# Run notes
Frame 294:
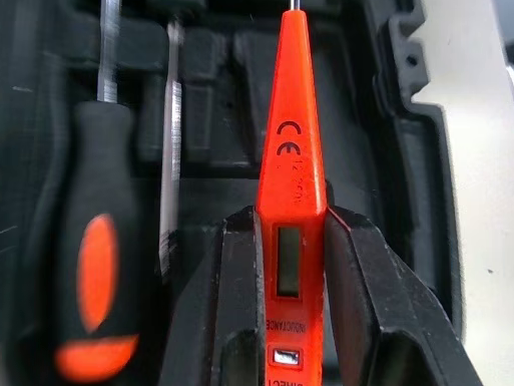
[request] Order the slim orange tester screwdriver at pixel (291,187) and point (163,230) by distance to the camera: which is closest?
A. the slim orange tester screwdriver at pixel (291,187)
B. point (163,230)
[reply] A. the slim orange tester screwdriver at pixel (291,187)
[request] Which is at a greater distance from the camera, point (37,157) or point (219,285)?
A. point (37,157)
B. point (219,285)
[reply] A. point (37,157)
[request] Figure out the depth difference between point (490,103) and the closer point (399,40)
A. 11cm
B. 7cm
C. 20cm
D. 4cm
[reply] D. 4cm
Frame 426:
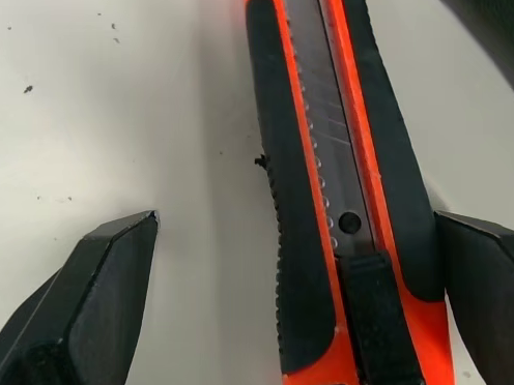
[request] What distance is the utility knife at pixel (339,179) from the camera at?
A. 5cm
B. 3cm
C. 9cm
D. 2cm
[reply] C. 9cm
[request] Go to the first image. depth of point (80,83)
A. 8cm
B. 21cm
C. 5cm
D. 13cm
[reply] D. 13cm
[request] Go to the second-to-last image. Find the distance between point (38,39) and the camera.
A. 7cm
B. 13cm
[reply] B. 13cm
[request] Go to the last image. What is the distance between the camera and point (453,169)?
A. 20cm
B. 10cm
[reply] B. 10cm
